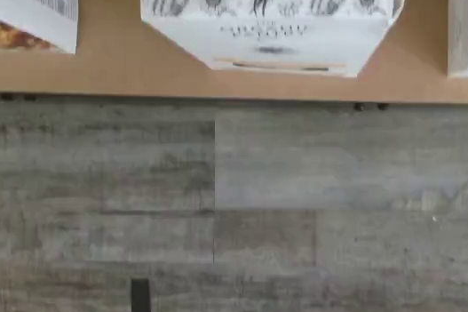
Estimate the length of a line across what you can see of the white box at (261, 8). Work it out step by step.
Real size ≈ 12.1 cm
Endpoints: (141, 8), (401, 8)
Size in pixels = 401 − 141 = 260 px
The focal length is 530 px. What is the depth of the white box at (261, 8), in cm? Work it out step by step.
Depth = focal length × real size ÷ size in pixels = 530 × 12.1 ÷ 260 = 24.7 cm
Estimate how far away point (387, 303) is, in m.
0.503
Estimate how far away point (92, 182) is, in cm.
52.1
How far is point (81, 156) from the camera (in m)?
0.521
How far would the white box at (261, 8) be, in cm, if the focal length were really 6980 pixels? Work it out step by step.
Depth = focal length × real size ÷ size in pixels = 6980 × 12.1 ÷ 260 = 324.8 cm
